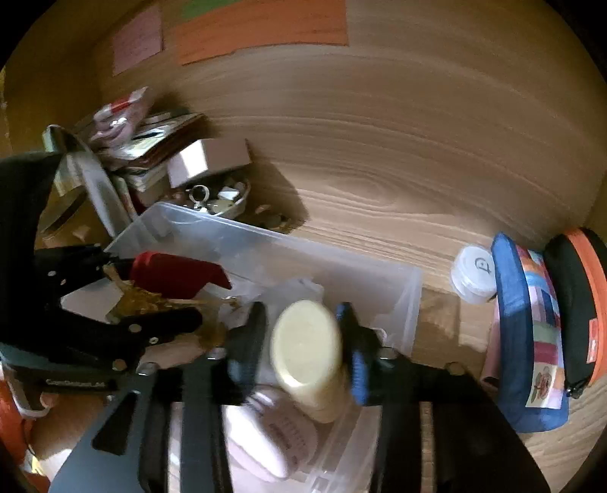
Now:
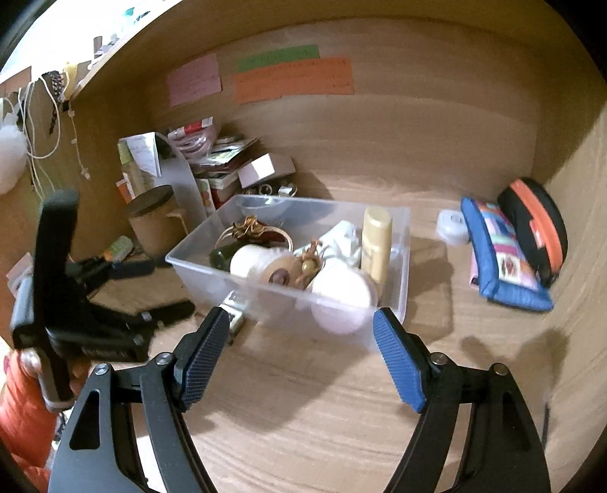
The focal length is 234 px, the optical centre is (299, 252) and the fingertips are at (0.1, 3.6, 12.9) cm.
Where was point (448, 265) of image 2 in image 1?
[456, 342]
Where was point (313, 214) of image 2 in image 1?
[256, 247]
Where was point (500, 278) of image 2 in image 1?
[527, 405]
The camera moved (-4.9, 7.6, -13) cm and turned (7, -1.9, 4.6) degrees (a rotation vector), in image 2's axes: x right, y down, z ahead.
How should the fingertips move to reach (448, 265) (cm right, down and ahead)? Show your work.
In image 1: (456, 342)
Lens distortion: too large to triangulate
Estimated depth ≈ 28.9 cm
Right of the camera ≈ 21.5 cm
Down from the camera ≈ 2.0 cm
Offset = (right, down, depth) - fingertips = (21.5, 2.0, 28.9) - (0.1, 3.6, 12.9) = (21.4, -1.6, 16.0) cm
Between the fingers? no
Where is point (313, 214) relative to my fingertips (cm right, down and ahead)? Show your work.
In image 1: (256, 247)
Lens distortion: small
Corrected for the turn = (256, 247) rotated by (-7, 1.9, -4.6) degrees = (265, 279)
Parallax in y = 279 - 214 = 65 px
Pixels from centre = 279 - 252 = 27 px
Depth = (focal length · move down - pixels from centre · move ahead) / parallax = (234 · 7.6 - 27 · (-13)) / 65 = (1778.4 - (-351)) / 65 = 2129.4 / 65 = 32.8 cm
Right of the camera = (x - centre x) · depth / focal length = (313 - 299) · 32.8 / 234 = 2.0 cm
Down from the camera = (y - centre y) · depth / focal length = (214 - 252) · 32.8 / 234 = -5.3 cm
Offset = (right, down, depth) - fingertips = (2.0, -5.3, 32.8) - (0.1, 3.6, 12.9) = (1.9, -8.9, 19.9) cm
Between the fingers? no
